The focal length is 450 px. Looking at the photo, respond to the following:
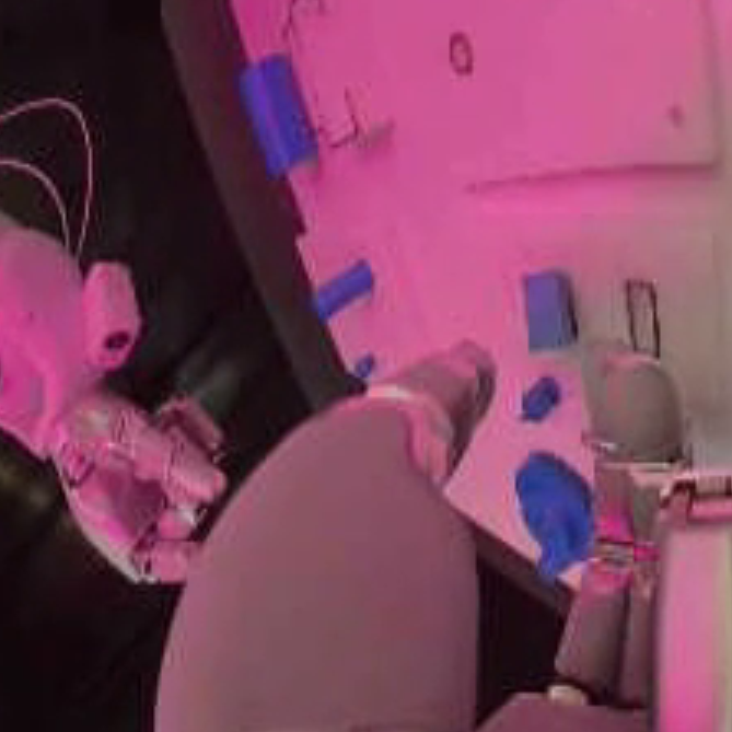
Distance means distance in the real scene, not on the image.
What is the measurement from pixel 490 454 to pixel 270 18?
0.903 feet

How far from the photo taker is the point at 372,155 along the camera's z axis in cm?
23.9

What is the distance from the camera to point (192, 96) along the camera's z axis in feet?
1.921

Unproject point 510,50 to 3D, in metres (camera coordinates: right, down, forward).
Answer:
(0.040, -0.084, 0.130)

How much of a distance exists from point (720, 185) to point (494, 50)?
8.2 centimetres

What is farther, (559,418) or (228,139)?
(228,139)

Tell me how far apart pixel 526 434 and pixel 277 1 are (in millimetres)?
264

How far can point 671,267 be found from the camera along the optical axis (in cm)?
11.0

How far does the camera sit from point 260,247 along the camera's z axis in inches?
22.66

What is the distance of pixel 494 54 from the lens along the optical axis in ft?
0.447

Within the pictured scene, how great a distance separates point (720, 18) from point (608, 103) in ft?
0.125

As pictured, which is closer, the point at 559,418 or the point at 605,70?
the point at 605,70

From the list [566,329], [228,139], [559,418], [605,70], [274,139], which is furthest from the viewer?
[228,139]

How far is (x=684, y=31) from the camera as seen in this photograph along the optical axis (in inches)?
3.15

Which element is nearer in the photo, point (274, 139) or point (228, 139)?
point (274, 139)

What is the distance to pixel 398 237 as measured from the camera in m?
0.249

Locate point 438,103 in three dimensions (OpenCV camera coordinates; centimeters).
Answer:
(2.4, -8.6, 17.3)

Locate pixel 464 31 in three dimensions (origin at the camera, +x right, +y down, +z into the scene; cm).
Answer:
(2.7, -9.6, 14.3)

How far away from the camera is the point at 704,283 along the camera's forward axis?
10.2cm

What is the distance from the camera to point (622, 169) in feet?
0.371

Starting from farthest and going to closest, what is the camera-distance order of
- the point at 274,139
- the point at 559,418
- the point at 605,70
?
the point at 274,139
the point at 559,418
the point at 605,70

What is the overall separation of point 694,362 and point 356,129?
0.545ft

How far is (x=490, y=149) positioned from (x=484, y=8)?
0.041m
